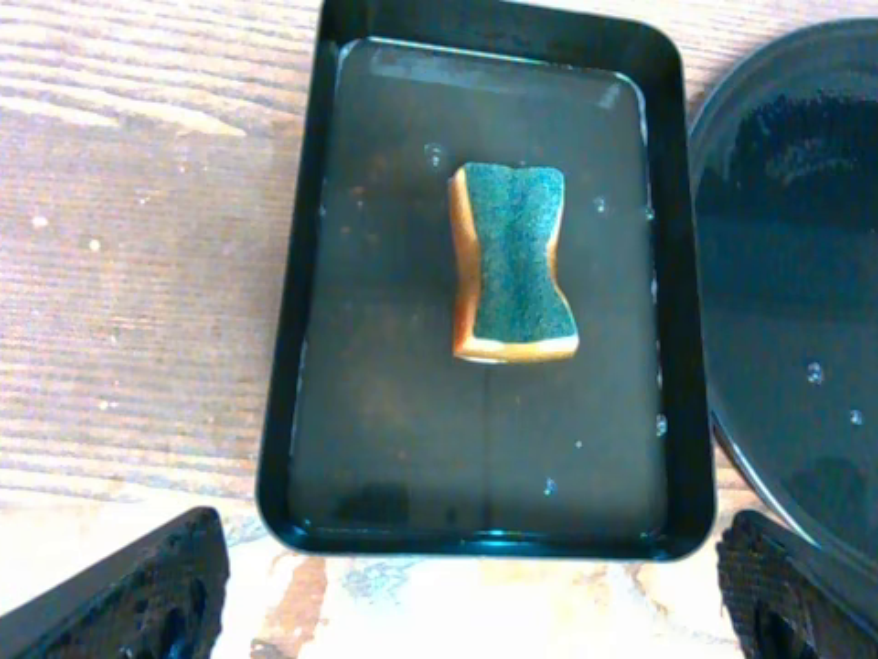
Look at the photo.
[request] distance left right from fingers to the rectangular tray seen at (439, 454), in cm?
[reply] 1.5 centimetres to the left
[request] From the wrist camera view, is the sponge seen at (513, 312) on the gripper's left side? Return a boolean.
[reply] False
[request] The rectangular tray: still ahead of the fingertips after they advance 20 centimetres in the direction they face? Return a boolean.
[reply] False
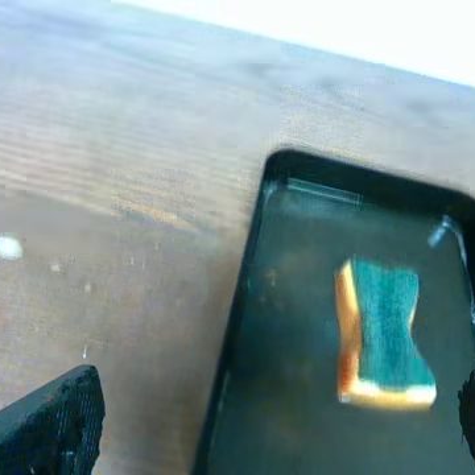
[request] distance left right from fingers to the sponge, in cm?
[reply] 6.1 centimetres to the right
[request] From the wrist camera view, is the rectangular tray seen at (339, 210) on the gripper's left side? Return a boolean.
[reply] False
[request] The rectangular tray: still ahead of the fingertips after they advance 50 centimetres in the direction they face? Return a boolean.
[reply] False
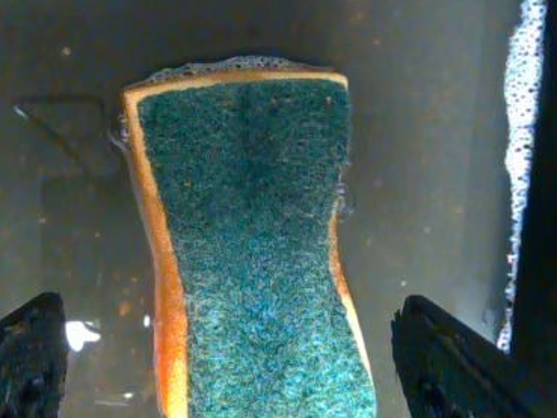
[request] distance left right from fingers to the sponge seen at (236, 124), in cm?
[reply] 0.2 centimetres to the right
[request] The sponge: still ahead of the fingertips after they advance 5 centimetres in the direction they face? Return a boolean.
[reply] False
